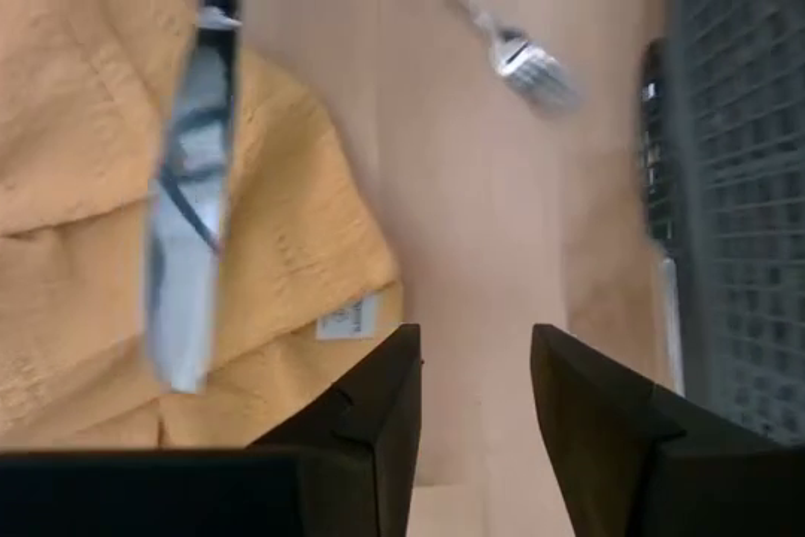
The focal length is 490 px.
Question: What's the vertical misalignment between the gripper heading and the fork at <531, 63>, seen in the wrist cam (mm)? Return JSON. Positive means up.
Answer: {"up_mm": 66}

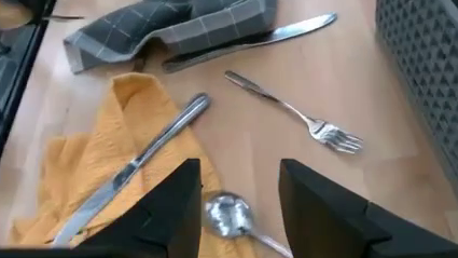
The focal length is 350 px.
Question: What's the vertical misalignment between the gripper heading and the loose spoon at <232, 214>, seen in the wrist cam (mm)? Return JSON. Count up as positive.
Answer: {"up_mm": -131}

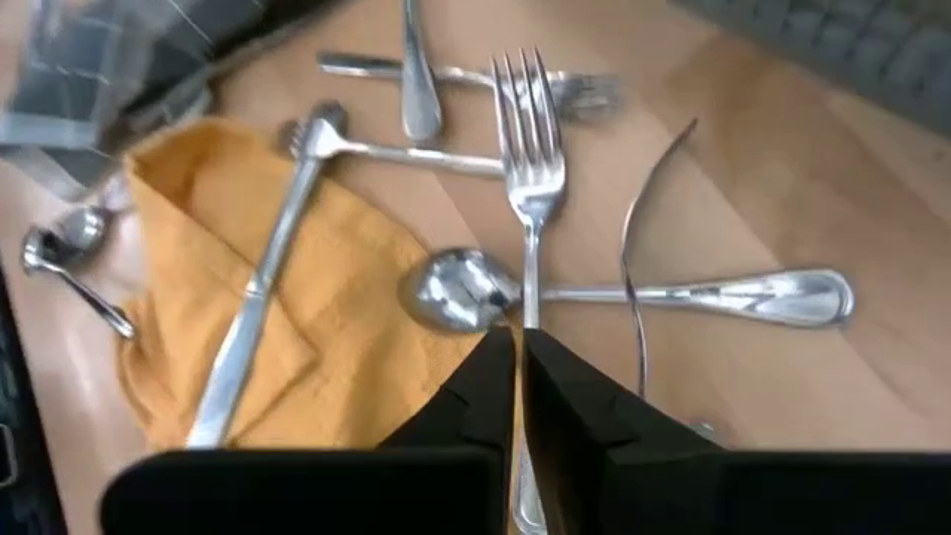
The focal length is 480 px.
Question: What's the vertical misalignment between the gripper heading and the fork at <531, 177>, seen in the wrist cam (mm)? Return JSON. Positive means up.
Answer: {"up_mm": 16}

